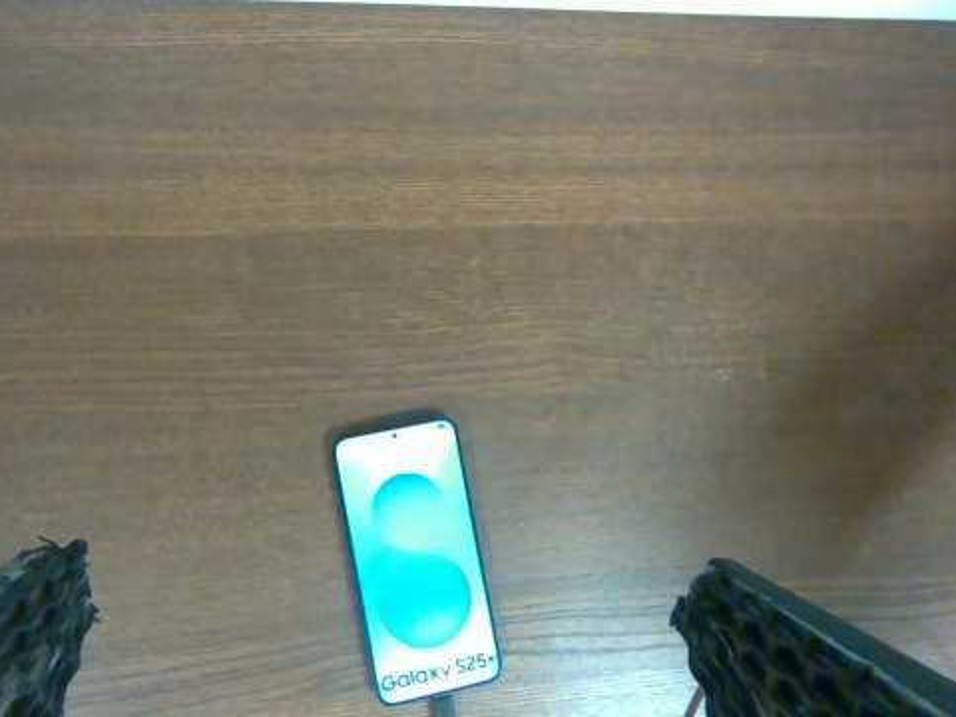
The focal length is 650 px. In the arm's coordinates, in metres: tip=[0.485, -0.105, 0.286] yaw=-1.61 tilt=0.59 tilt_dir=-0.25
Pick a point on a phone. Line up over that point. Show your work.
Phone: pixel (399, 461)
Going straight down, the gripper lands at: (326, 471)
Gap right in the picture ≈ 0.042 m
Gap up in the picture ≈ 0.007 m
Picture right, in the arm's axes = (cos(yaw), sin(yaw)) = (cos(-1.61), sin(-1.61)) = (-0.039, -0.999)
Picture up, in the arm's axes = (-sin(yaw), cos(yaw)) = (0.999, -0.039)
Move = gap right × picture right + gap up × picture up = 0.042 × (-0.039, -0.999) + 0.007 × (0.999, -0.039) = (0.005, -0.042) m
Target = tip + move = (0.485, -0.105) + (0.005, -0.042) = (0.490, -0.147) m
Distance to move = √(0.005² + (-0.042)²) = 0.042 m
Lined up already (within 0.02 m)? 0.042 ≥ 0.02, so no
